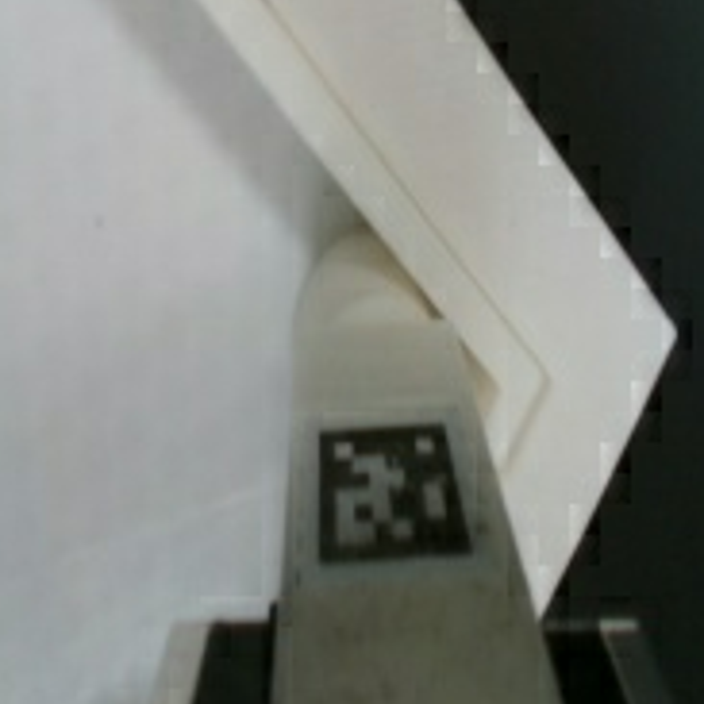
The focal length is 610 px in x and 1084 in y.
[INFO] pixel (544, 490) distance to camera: 0.136 meters
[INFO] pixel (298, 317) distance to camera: 0.139 meters
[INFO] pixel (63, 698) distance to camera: 0.160 meters
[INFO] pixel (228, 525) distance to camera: 0.155 meters
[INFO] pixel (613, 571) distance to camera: 0.176 meters
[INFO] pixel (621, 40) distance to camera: 0.144 meters
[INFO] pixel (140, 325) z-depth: 0.143 meters
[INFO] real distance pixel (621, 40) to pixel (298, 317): 0.085 meters
